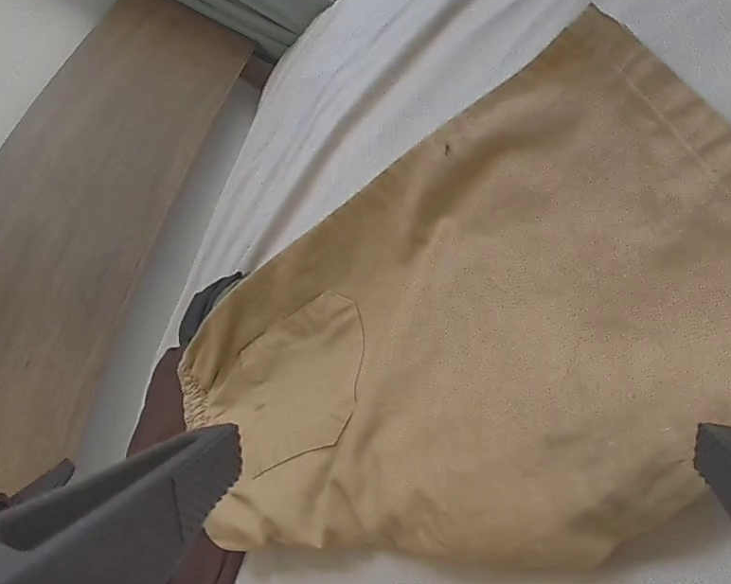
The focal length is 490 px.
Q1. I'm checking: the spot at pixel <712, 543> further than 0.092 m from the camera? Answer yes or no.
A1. yes

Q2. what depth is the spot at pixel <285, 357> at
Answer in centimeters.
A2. 41.6 cm

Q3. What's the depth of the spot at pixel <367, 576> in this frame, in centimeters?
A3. 28.6 cm

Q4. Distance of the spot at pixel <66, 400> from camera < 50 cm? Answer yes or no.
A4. no

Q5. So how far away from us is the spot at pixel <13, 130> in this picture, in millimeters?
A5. 948 mm

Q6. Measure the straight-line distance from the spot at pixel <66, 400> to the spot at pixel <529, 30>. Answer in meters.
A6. 0.991 m

